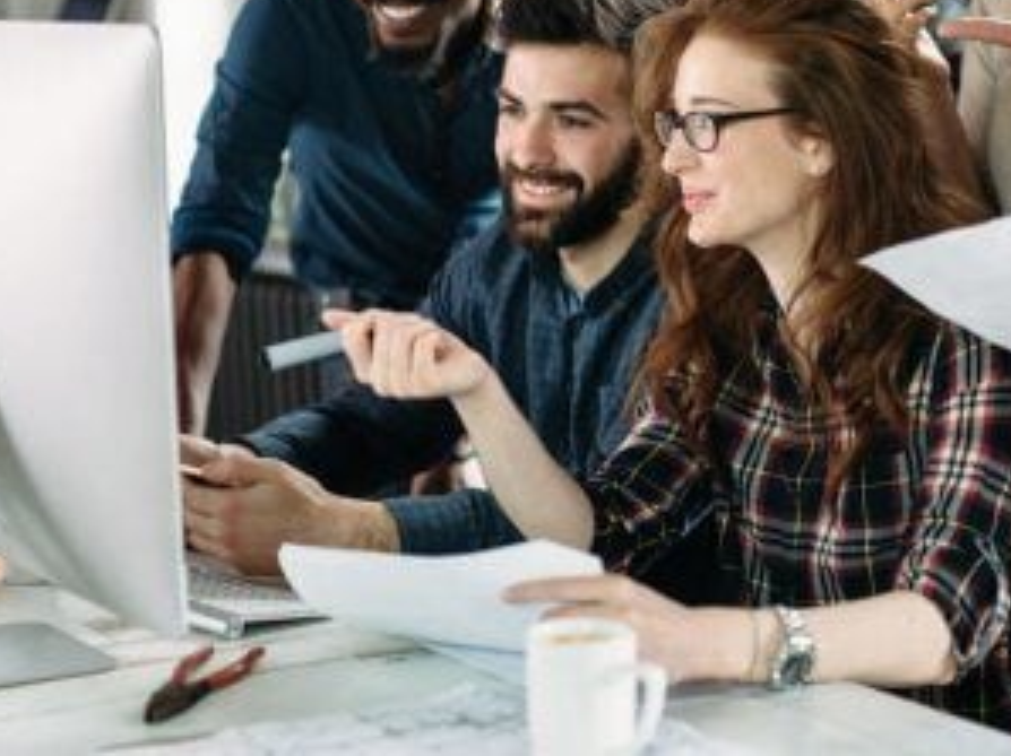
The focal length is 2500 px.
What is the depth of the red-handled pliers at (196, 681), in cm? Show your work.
Opposite edges: (142, 717), (265, 647)
Physical span across the line of sight ≈ 9.2 cm
Span in the image = √((265 − 142)² + (717 − 647)²) = 142 px
Distance = focal length × physical span / span in the image = 2500 × 9.2 / 142 = 162.0 cm
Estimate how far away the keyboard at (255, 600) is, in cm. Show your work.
Opposite edges: (187, 574), (323, 619)
Physical span across the line of sight ≈ 10.5 cm
Span in the image = √((323 − 187)² + (619 − 574)²) = 143 px
Distance = focal length × physical span / span in the image = 2500 × 10.5 / 143 = 183.6 cm
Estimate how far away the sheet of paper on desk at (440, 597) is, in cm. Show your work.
Opposite edges: (283, 577), (602, 573)
Physical span across the line of sight ≈ 20.5 cm
Span in the image = √((602 − 283)² + (577 − 573)²) = 319 px
Distance = focal length × physical span / span in the image = 2500 × 20.5 / 319 = 160.7 cm
